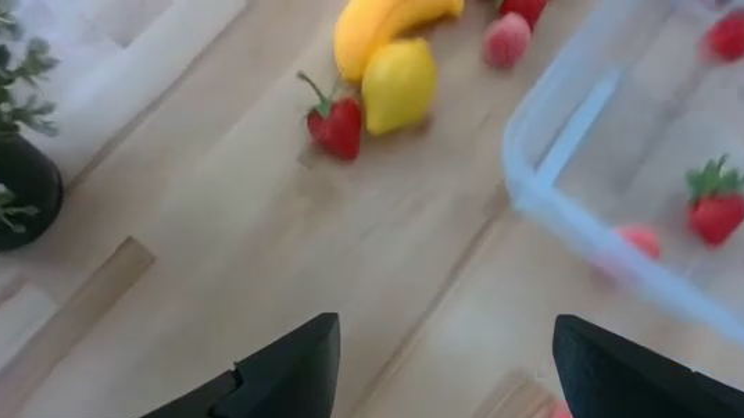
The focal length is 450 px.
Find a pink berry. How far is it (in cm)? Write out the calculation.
Position in the image: (507, 36)
Endpoints: (488, 32), (525, 51)
Apparent span = √((525 - 488)² + (51 - 32)²) = 42 px
Real span ≈ 2.6 cm
Distance from the camera = focal length × real span / apparent span = 450 × 2.6 / 42 = 27.9 cm
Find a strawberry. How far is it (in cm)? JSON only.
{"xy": [719, 206], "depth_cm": 25.9}
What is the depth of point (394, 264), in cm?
26.7
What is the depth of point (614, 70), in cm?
30.4
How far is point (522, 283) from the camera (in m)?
0.271
